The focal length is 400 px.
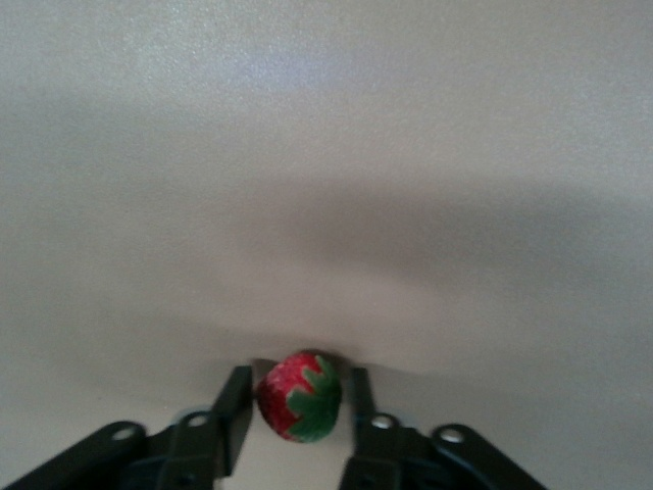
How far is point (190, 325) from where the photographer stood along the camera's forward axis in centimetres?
15.7

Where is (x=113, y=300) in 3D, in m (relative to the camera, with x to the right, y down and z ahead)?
(-0.086, 0.022, 0.156)

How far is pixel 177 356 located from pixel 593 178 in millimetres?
167

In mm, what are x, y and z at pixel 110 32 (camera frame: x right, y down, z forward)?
(-72, -70, 128)

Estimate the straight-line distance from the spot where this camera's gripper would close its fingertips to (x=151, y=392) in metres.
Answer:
0.065

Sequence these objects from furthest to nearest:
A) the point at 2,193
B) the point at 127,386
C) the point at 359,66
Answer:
the point at 127,386 > the point at 2,193 > the point at 359,66

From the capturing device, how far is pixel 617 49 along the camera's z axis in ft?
0.388

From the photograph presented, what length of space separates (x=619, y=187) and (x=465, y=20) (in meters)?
0.074

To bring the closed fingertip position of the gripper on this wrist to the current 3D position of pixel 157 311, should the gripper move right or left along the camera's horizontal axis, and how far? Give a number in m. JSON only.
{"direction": "left", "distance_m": 0.057}

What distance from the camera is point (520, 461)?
0.534ft

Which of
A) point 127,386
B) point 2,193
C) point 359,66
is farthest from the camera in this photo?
point 127,386

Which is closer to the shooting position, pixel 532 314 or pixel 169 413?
pixel 532 314

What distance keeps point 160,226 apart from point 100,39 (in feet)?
0.212

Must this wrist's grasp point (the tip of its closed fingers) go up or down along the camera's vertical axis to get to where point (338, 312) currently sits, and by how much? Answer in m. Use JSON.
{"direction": "up", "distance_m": 0.035}

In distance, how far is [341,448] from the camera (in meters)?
0.168

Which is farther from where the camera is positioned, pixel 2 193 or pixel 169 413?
pixel 169 413

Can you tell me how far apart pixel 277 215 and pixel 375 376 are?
0.074 meters

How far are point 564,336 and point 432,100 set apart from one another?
9.9 cm

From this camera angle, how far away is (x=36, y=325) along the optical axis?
0.533ft

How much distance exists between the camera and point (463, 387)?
15.5 centimetres

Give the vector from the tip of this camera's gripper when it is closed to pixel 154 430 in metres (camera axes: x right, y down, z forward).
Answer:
(-0.066, 0.022, 0.010)

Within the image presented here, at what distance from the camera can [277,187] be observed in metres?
0.138

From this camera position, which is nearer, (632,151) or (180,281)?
(632,151)

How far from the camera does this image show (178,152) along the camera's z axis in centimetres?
13.8

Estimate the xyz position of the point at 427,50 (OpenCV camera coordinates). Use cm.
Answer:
(3.1, -6.1, 12.2)

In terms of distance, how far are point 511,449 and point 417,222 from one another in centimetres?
10.5

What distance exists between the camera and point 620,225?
133 millimetres
